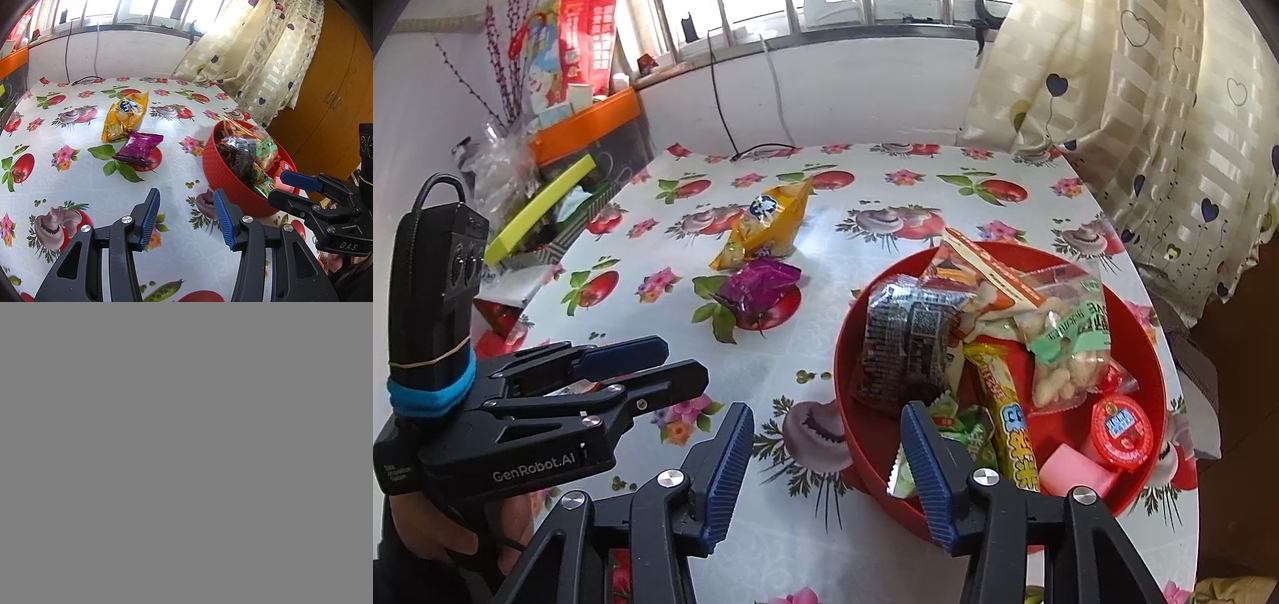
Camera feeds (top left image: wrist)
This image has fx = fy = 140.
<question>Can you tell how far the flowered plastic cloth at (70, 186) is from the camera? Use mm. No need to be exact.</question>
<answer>153</answer>
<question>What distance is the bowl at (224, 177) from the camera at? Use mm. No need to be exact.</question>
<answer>197</answer>
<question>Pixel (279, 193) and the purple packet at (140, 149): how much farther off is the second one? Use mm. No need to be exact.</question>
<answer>96</answer>
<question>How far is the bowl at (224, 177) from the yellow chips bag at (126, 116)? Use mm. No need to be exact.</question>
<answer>185</answer>
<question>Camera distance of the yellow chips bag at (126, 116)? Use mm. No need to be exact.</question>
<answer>222</answer>
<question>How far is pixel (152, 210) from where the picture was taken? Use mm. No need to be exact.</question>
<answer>93</answer>
